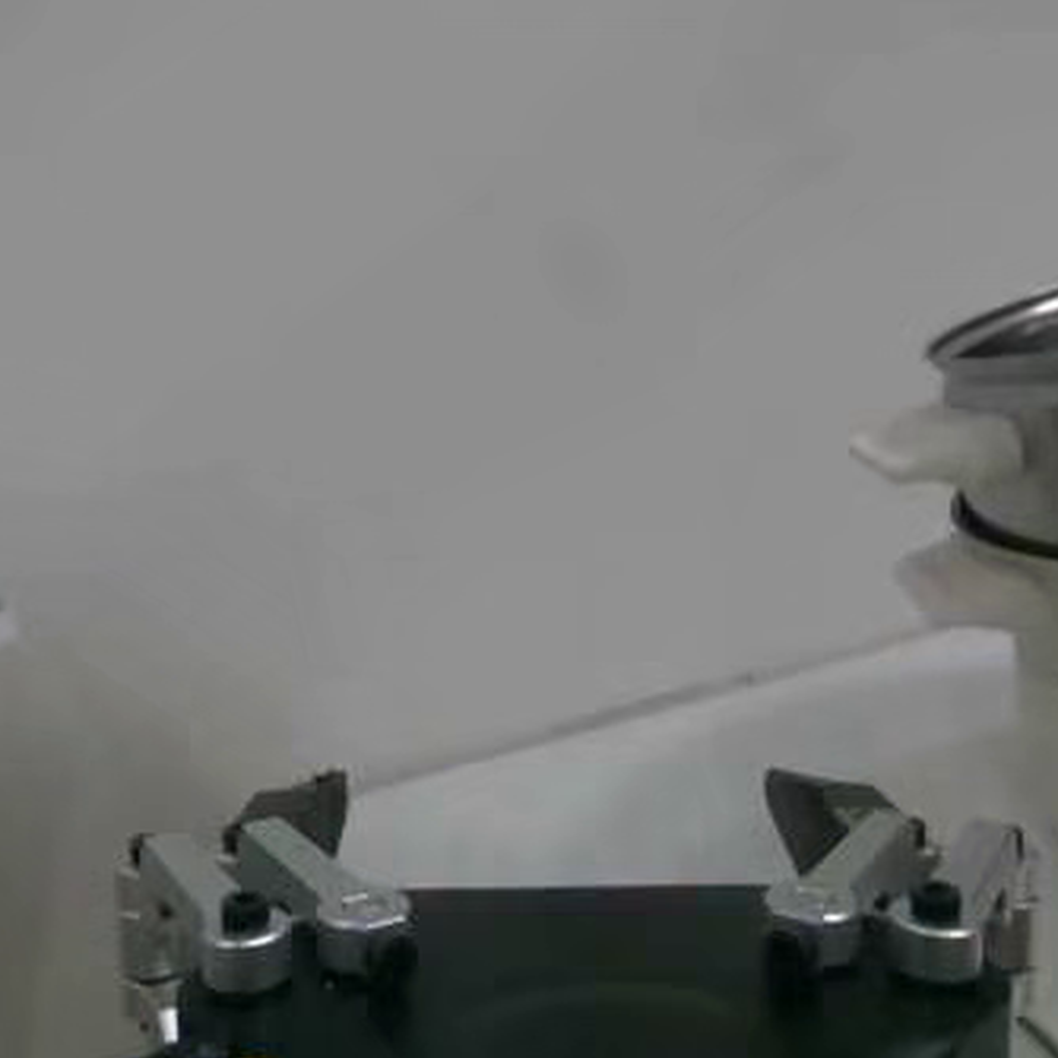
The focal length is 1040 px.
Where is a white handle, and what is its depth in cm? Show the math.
Location: (942, 445)
Opposite edges: (853, 446), (1021, 446)
Size in the image = 1021 - 853 = 168 px
Actual size ≈ 6.4 cm
Distance from the camera = focal length · actual size / size in the image = 1040 · 6.4 / 168 = 39.6 cm
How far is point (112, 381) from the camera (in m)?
0.712
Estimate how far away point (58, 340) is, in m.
0.708
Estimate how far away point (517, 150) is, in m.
0.670
